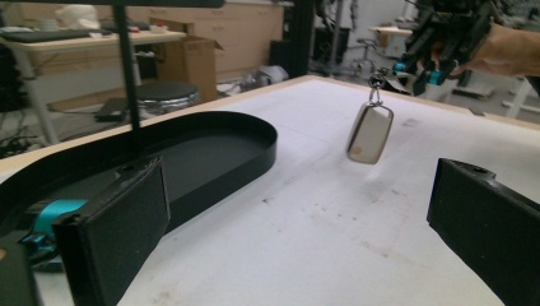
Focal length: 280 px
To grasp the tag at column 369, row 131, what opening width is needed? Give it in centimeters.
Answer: 3.8 cm wide.
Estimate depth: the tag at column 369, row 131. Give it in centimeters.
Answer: The tag at column 369, row 131 sits about 31.8 cm away.
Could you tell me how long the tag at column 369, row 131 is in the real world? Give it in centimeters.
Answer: Around 7.1 cm, longest side.
